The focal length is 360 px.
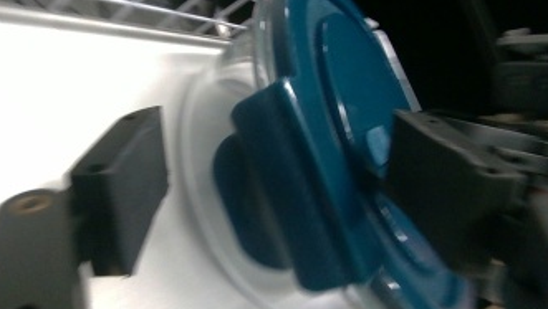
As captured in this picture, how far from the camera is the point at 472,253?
3.14 inches

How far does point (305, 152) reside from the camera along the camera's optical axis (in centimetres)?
9.4

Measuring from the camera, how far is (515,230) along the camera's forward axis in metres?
0.07

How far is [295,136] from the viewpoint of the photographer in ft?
0.31

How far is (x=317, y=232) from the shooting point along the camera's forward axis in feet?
0.32

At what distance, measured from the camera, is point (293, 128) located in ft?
0.31

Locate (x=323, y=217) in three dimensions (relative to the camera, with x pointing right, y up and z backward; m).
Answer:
(0.013, -0.016, -0.096)

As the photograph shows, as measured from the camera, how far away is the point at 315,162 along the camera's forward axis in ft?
0.31

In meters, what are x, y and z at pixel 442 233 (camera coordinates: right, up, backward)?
(0.038, -0.018, -0.085)

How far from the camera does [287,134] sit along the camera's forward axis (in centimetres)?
9.4

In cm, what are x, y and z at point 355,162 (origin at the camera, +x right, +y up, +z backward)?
(2.4, -0.2, -11.0)

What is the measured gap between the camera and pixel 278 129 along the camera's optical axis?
0.09m
